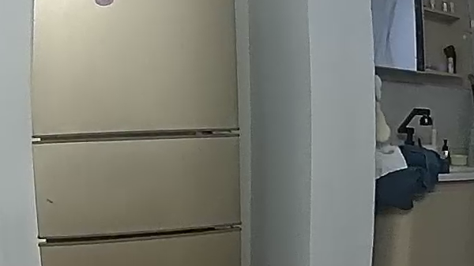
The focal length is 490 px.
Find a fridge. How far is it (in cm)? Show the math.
Position in the image: (134, 39)
Edges: (31, 97), (237, 90)
Apparent size = √((237 − 31)² + (97 − 90)²) = 206 px
Actual size ≈ 51.4 cm
Depth = focal length × actual size / apparent size = 490 × 51.4 / 206 = 122.3 cm
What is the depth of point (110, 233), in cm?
117.4
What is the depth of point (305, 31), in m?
1.406
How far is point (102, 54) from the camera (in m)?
1.130
